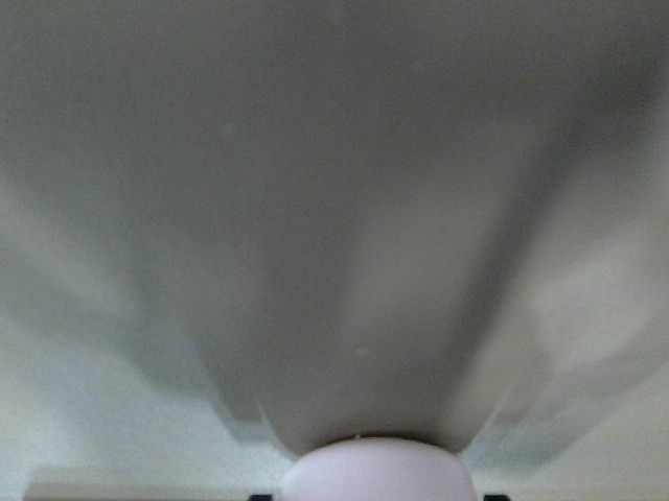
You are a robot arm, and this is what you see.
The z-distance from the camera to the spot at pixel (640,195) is 2.7 inches.
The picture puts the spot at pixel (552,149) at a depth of 2.5 inches.
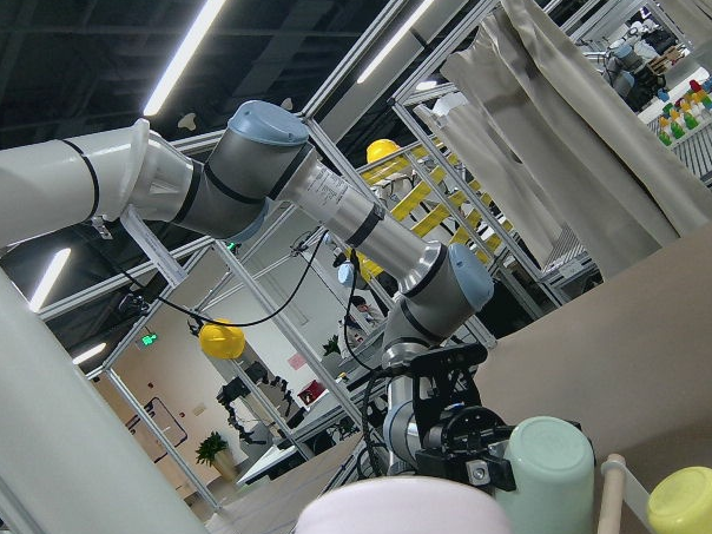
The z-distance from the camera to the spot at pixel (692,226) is 67.0 inches.
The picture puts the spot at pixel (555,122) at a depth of 71.8 inches.
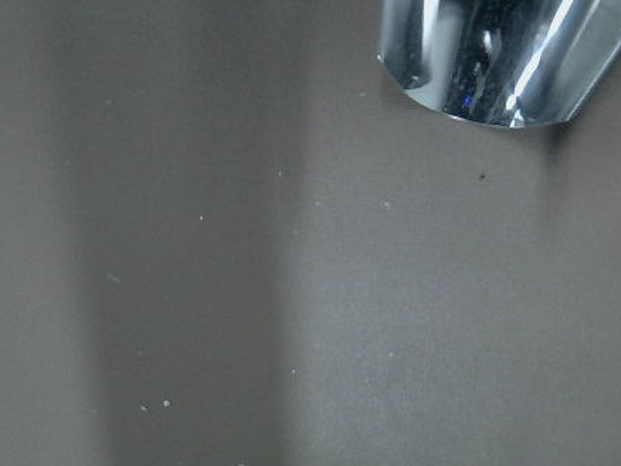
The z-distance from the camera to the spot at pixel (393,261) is 10.4 inches.
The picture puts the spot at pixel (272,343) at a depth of 11.0 inches.
